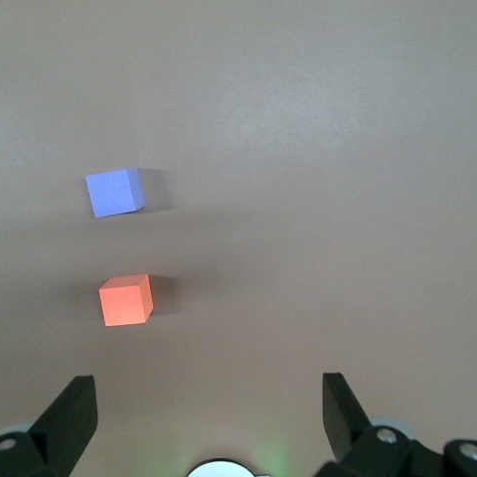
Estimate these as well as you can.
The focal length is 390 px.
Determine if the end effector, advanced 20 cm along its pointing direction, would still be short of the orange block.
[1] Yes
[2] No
[1]
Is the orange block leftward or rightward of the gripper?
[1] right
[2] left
[2]
